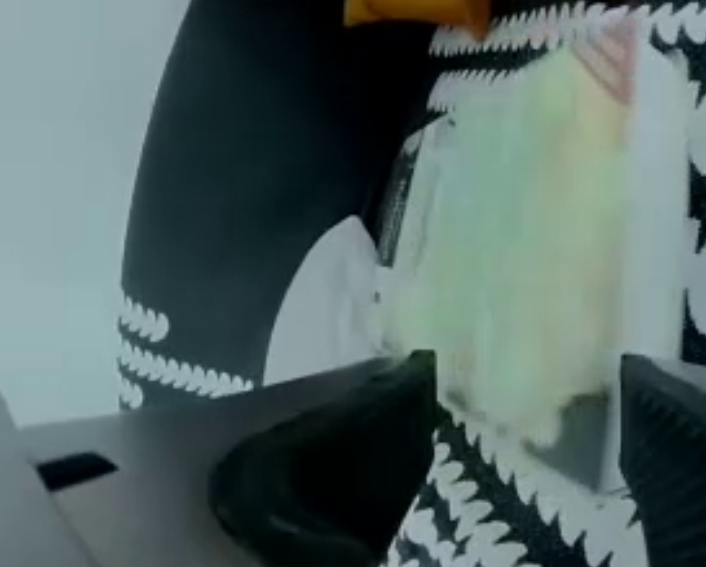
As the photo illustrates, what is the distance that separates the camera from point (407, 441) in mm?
93

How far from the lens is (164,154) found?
19.18 inches

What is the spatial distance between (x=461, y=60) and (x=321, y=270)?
249 millimetres

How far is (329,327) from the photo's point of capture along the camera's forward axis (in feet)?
1.13

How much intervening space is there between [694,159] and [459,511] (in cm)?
26.4

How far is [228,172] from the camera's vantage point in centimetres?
48.6

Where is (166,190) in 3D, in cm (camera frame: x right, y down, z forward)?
(-23.3, -10.1, 50.1)

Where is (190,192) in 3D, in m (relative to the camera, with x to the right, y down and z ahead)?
(-0.202, -0.099, 0.498)

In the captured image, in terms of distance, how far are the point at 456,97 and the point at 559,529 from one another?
1.121 ft

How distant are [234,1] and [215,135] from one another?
158 millimetres

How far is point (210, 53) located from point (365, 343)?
375 mm

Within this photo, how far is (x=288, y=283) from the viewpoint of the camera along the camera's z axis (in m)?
0.53

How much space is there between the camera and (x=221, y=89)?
0.45m

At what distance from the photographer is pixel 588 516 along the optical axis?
168 mm

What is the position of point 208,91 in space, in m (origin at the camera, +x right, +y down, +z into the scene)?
(-0.185, -0.210, 0.455)

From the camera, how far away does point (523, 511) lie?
0.681 ft

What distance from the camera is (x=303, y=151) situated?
47.3 cm
